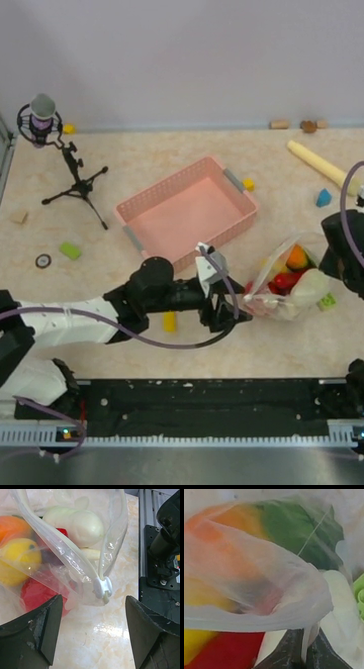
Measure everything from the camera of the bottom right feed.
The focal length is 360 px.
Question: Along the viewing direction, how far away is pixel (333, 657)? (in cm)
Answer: Close to 10.2cm.

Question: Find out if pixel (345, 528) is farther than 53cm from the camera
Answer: nope

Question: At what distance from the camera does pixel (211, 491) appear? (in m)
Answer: 0.343m.

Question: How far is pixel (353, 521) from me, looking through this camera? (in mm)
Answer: Roughly 310mm from the viewpoint.

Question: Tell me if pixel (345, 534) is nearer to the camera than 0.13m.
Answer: nope

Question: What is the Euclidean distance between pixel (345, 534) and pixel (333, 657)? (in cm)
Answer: It comes to 22.3cm.

